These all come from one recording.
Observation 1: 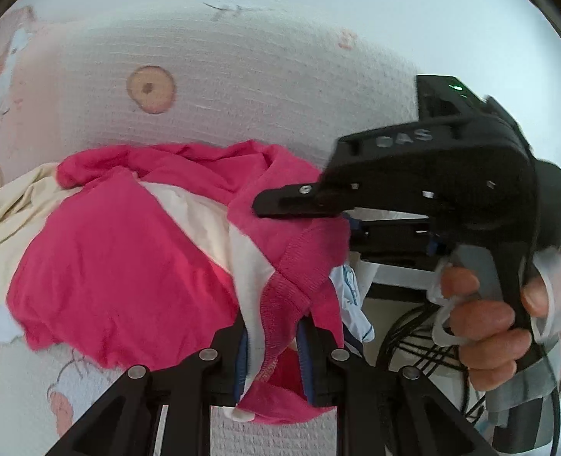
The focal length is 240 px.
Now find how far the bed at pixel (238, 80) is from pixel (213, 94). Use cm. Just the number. 3.0
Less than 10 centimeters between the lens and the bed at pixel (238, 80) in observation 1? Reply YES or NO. NO.
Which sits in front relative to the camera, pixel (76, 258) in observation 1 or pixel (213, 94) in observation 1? pixel (76, 258) in observation 1
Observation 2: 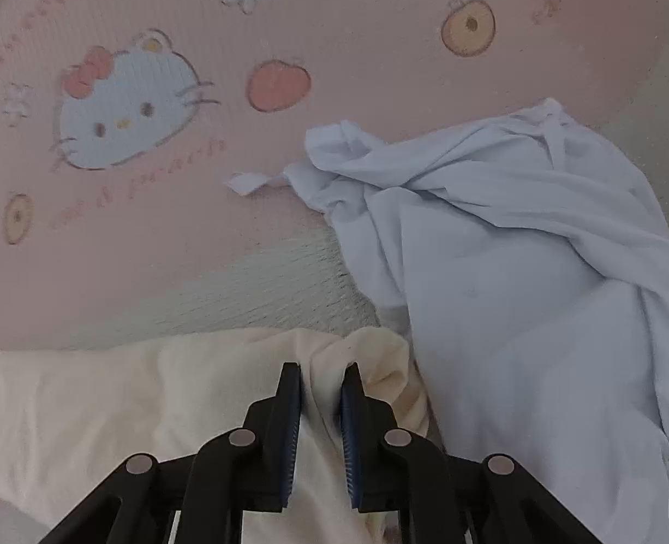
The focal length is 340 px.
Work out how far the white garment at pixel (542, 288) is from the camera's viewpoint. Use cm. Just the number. 14.4
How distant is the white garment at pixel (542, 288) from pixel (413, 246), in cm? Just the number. 7.2
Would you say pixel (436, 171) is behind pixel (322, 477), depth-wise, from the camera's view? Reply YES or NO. YES.
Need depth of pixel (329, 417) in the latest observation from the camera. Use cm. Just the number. 11.0
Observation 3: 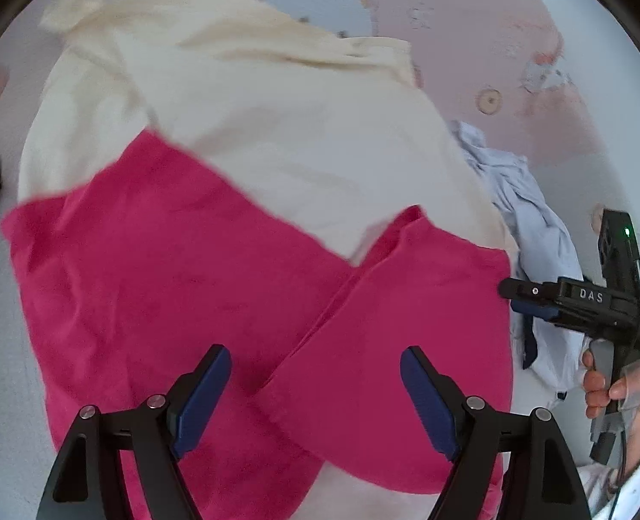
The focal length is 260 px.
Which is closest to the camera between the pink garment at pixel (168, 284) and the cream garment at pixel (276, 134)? pink garment
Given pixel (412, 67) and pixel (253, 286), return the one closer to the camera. pixel (253, 286)
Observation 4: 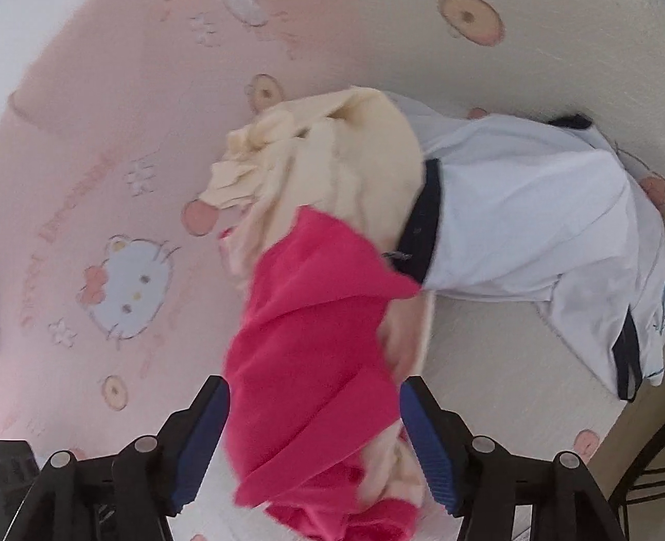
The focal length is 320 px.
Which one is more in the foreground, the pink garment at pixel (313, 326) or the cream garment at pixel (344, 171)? pink garment
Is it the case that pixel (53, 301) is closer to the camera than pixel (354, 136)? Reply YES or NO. NO.
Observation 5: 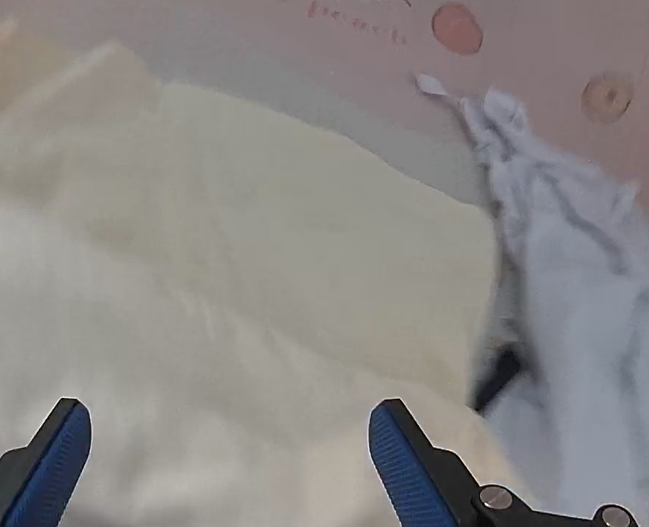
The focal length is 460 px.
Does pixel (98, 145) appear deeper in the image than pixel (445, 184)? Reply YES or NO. NO.
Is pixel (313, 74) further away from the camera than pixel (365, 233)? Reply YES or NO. YES.
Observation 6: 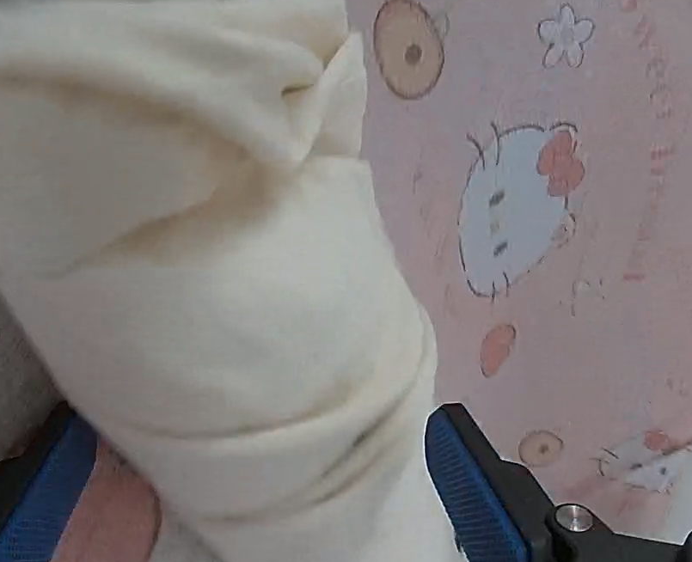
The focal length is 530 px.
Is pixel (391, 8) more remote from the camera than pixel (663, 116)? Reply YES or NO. NO.
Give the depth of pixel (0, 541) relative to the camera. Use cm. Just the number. 6.2
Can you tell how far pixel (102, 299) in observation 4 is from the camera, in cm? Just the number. 38.8
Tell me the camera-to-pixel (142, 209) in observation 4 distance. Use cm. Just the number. 40.1
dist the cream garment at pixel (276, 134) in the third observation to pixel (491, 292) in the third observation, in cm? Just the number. 23.2
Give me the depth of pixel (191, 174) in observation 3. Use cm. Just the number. 13.0
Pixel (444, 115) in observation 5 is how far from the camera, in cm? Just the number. 38.5
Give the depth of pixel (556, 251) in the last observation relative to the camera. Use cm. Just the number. 52.1
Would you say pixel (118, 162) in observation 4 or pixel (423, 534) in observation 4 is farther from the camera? pixel (118, 162) in observation 4
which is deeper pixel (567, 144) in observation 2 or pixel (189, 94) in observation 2 pixel (189, 94) in observation 2
